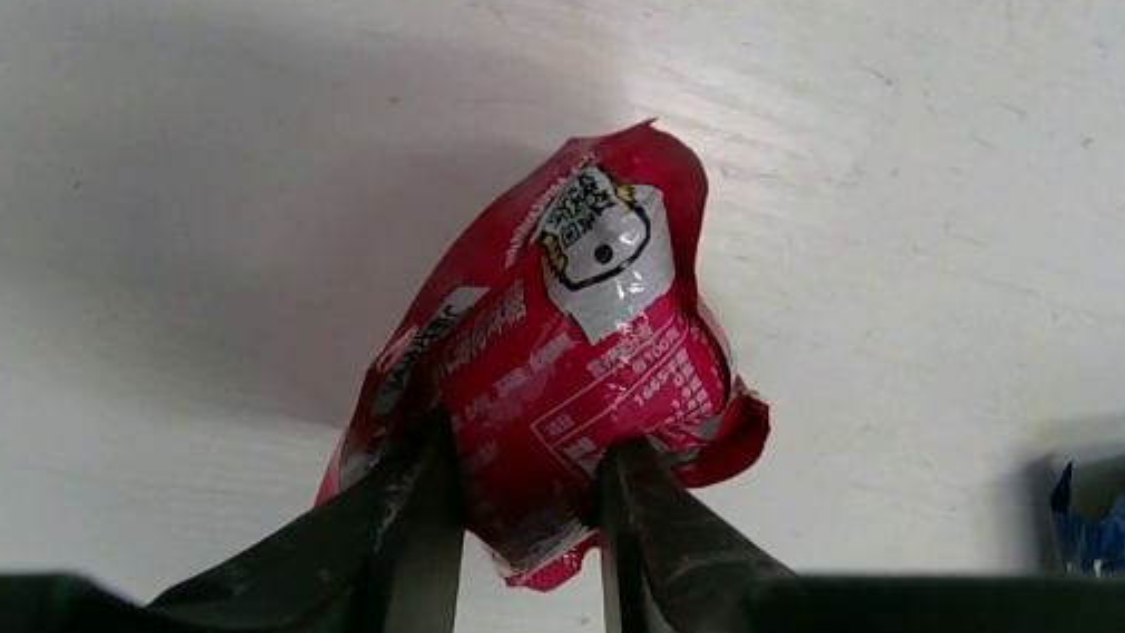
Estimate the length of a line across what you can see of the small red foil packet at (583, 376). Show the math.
Actual size ≈ 5.8 cm
Opposite edges: (431, 276), (735, 475)
Size in pixels = √((735 − 431)² + (475 − 276)²) = 363 px
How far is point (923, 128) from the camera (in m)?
0.139
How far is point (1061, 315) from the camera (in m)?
0.163
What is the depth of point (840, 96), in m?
0.134
